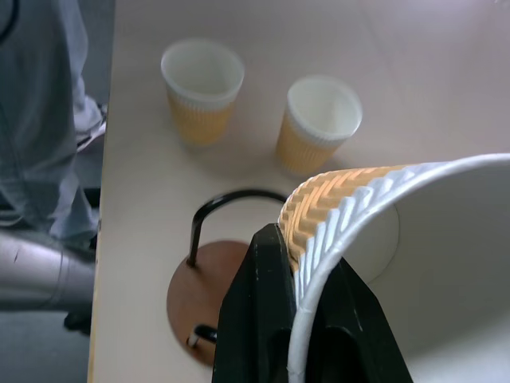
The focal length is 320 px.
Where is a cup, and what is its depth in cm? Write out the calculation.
Position in the image: (202, 72)
Opposite edges: (168, 99), (241, 82)
Size in the image = sqrt((241 - 168)^2 + (99 - 82)^2) = 75 px
Actual size ≈ 7.0 cm
Depth = focal length * actual size / size in the image = 320 * 7.0 / 75 = 29.9 cm
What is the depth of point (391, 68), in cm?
52.9
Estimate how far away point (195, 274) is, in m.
0.281
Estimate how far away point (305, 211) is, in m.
0.080
